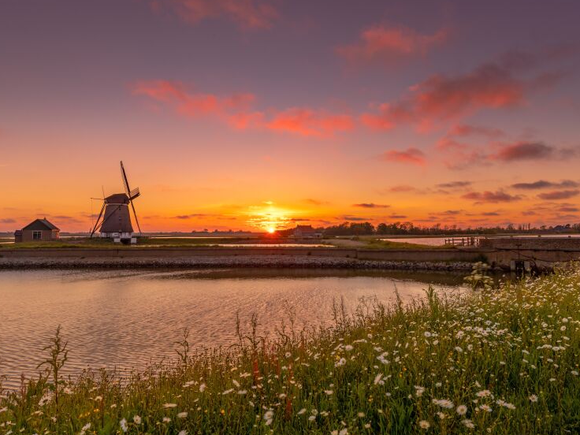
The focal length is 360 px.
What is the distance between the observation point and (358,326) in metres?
11.9

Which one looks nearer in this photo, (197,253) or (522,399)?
(522,399)

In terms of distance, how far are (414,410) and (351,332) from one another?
5489 mm

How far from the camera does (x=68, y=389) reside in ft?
30.7

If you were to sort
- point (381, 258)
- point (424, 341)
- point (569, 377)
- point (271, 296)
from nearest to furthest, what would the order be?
point (569, 377)
point (424, 341)
point (271, 296)
point (381, 258)

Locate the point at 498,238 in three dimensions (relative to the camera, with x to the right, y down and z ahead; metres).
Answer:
(35.89, 3.72, 60.08)

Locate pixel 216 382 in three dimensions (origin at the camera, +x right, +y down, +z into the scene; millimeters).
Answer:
(-1254, 2871, 6378)

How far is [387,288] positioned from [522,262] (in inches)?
1093

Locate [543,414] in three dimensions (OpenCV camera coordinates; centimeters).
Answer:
(328, 256, 450)

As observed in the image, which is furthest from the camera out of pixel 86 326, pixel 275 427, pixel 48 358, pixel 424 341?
pixel 86 326

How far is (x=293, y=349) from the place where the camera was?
8546mm

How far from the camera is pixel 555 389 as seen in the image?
5069mm

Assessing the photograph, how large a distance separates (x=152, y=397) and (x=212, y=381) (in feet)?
3.27

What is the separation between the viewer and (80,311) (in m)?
23.4

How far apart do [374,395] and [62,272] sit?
178 ft

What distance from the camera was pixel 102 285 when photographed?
3609cm

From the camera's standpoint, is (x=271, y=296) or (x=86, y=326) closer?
(x=86, y=326)

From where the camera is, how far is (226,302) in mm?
25321

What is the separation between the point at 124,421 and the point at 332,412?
256 centimetres

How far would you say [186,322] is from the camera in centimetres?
1941

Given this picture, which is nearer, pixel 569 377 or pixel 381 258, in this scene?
pixel 569 377

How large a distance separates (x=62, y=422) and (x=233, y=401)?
8.61ft

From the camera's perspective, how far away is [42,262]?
184 ft
